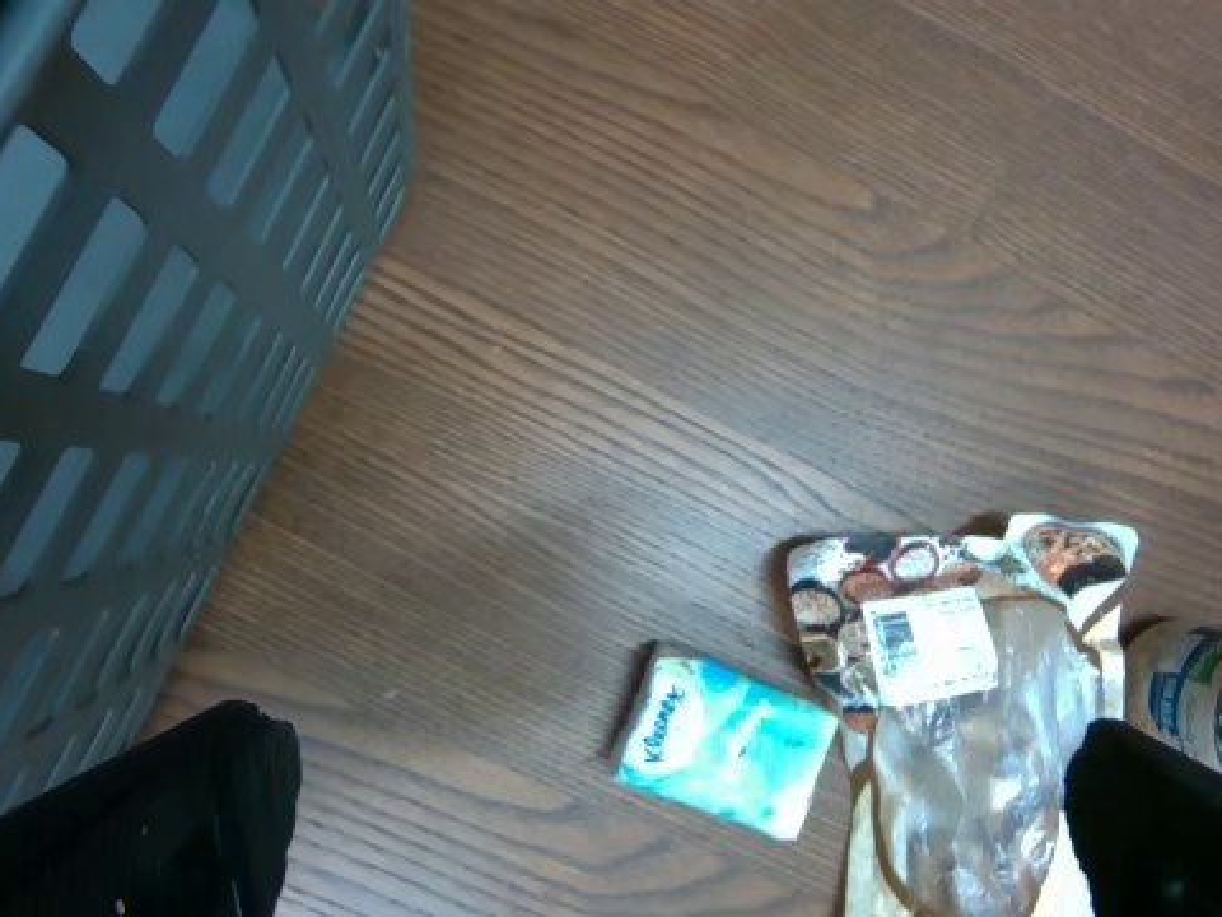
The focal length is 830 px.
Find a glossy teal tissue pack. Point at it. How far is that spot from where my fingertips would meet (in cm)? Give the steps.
Where the fingertips would meet: pixel (664, 753), depth ≈ 9.5 cm
Glossy teal tissue pack: pixel (724, 739), depth ≈ 30.9 cm
Forward = object depth − fingertip depth = 30.9 − 9.5 = 21.4 cm
Right of the fingertips ≈ 2.0 cm
Down from the fingertips ≈ 7.1 cm
Distance = √(forward² + right² + down²) = √(21.4² + 2.0² + 7.1²) = 22.6 cm
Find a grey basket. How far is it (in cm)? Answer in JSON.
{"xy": [136, 154], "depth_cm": 12.5}
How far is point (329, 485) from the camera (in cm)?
32.0
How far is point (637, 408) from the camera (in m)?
0.342
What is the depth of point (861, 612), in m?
0.319
